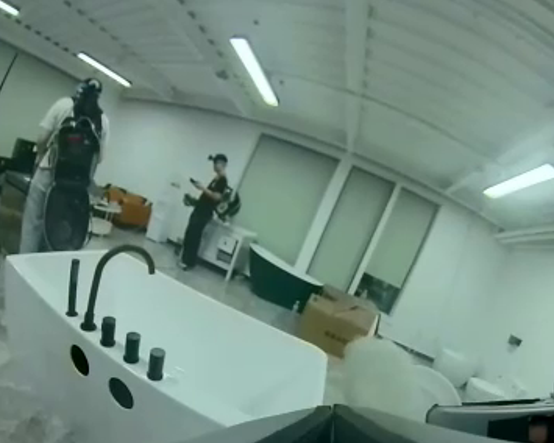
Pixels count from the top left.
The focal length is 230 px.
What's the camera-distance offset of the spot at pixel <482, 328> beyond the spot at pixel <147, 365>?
The camera's distance to the spot at pixel <482, 328> is greater than its distance to the spot at pixel <147, 365> by 2.09 meters.
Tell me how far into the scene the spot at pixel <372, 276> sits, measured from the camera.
The spot at pixel <372, 276> lies at roughly 3.63 meters from the camera.
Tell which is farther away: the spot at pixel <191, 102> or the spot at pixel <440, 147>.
Checking the spot at pixel <191, 102> against the spot at pixel <440, 147>, the farther from the camera turns out to be the spot at pixel <191, 102>.
